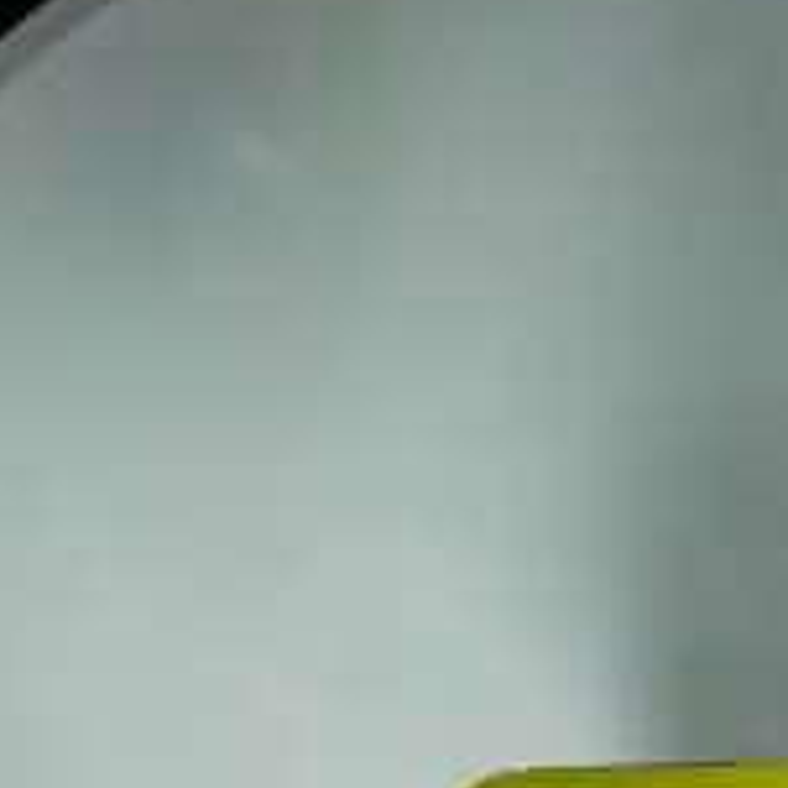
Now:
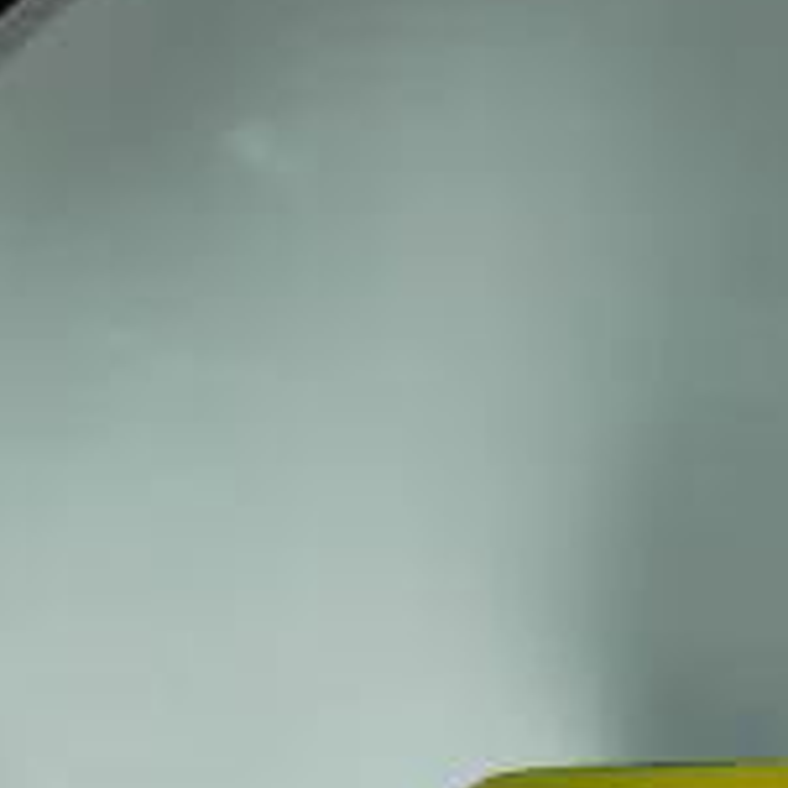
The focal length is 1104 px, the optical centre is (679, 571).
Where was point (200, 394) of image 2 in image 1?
[125, 480]
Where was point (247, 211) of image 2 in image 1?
[179, 302]
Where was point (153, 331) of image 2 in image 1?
[86, 413]
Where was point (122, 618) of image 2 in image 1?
[45, 683]
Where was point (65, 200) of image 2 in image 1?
[14, 270]
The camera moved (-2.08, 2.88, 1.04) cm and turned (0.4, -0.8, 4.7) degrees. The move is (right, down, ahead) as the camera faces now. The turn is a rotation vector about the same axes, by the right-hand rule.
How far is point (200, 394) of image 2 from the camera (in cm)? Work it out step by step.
Match in image 1: (125, 480)
Lens distortion: too large to triangulate
Estimated depth ≈ 21.6 cm
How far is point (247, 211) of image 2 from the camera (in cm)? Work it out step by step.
Match in image 1: (179, 302)
Lens distortion: too large to triangulate
Estimated depth ≈ 22.0 cm
